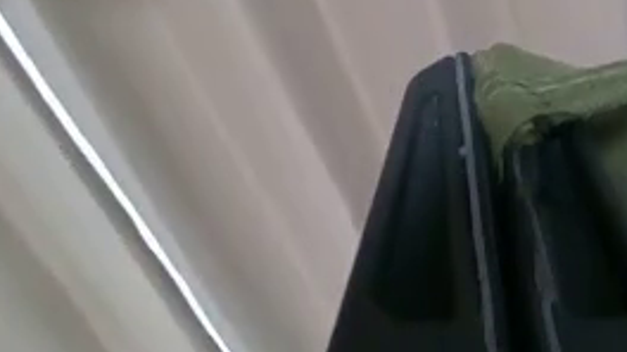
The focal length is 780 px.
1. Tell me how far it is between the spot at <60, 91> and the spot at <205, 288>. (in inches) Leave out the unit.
11.2
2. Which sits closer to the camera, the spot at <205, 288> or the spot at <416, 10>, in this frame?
spot at <416, 10>
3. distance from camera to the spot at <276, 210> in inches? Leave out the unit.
35.5
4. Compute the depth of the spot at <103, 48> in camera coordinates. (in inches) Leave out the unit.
29.2
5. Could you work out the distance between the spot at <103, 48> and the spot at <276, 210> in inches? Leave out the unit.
10.6
